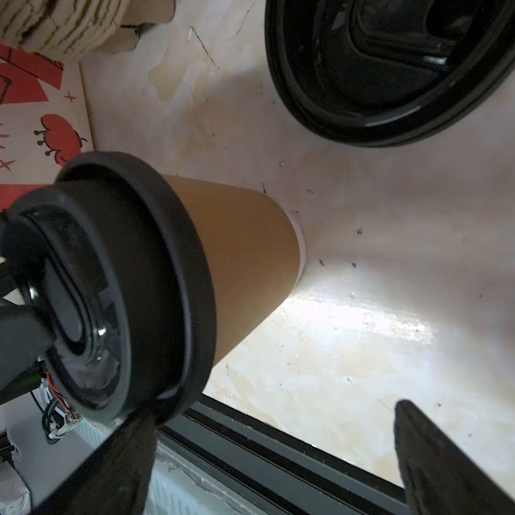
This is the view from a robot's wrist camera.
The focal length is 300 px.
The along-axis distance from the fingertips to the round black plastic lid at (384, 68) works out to 7 cm.
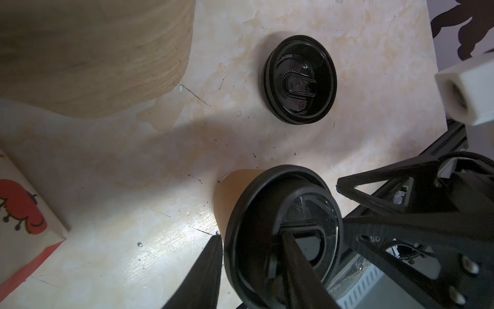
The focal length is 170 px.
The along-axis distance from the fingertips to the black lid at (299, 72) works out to 17 cm.
